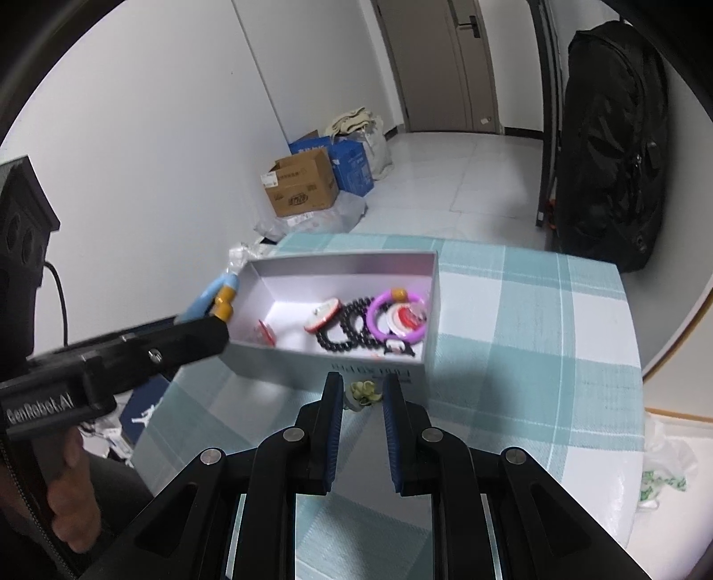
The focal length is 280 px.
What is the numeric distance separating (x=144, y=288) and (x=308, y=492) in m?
1.003

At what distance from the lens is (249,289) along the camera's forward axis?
25.6 centimetres

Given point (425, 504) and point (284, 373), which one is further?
point (284, 373)

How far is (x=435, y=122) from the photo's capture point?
1939 millimetres

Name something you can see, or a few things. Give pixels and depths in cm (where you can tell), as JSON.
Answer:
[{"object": "teal-and-white checked cloth", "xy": [526, 339], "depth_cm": 19.3}, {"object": "purple ring", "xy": [395, 317]}, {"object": "red-and-white bangle", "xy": [323, 315]}]

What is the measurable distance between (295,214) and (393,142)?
140.5 cm

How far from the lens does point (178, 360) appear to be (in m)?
0.091

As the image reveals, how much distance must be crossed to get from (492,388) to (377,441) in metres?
0.090

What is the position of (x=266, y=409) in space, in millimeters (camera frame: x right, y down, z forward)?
(-81, 84, 210)

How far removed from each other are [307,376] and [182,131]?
1.047m

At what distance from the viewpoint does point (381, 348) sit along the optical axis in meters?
0.220

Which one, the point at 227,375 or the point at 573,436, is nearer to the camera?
the point at 573,436

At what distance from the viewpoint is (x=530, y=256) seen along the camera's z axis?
250 mm

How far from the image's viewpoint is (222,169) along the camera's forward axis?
0.885 meters

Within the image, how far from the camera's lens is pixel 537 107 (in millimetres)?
1382

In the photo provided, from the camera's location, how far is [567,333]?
0.599 ft

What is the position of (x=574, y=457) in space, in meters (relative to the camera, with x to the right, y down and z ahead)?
(0.139, 0.098, 0.121)

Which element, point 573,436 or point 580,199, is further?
point 580,199
